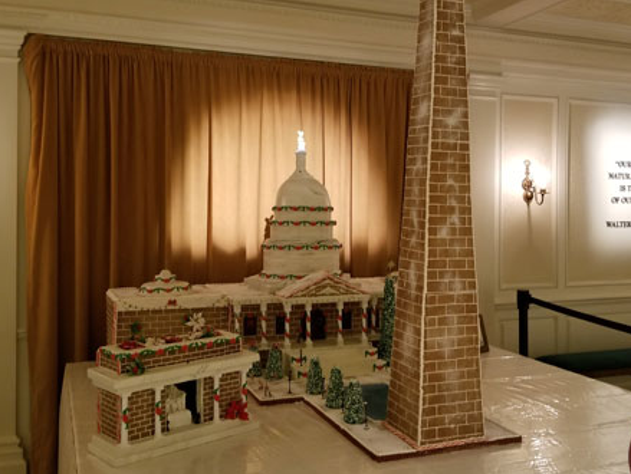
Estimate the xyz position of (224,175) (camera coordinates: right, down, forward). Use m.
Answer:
(-0.65, -0.44, 4.88)

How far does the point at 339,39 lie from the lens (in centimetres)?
509

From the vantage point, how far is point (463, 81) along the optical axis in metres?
2.96

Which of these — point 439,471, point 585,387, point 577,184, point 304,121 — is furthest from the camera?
point 577,184

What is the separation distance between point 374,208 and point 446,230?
240 centimetres

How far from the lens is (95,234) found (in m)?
4.54

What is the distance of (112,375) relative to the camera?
279 centimetres

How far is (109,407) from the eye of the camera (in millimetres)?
2821

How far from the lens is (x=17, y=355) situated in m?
4.48

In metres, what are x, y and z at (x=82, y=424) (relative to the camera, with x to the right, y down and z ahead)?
(-1.07, 0.86, 3.19)

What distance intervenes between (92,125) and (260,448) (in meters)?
2.59

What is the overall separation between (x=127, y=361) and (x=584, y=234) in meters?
4.64

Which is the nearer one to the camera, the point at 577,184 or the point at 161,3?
the point at 161,3

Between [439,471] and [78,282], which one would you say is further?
[78,282]

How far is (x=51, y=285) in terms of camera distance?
14.3 feet

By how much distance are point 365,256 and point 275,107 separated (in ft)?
4.36

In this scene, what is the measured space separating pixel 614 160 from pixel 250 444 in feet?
15.5

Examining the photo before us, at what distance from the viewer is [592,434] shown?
10.3ft

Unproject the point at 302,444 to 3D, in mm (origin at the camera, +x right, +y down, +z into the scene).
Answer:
(-55, 892, 2977)

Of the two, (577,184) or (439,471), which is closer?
(439,471)

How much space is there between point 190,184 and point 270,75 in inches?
39.0

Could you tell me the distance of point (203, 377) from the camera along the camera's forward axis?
120 inches

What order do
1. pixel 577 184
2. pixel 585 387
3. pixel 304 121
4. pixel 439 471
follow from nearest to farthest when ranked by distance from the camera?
pixel 439 471 < pixel 585 387 < pixel 304 121 < pixel 577 184
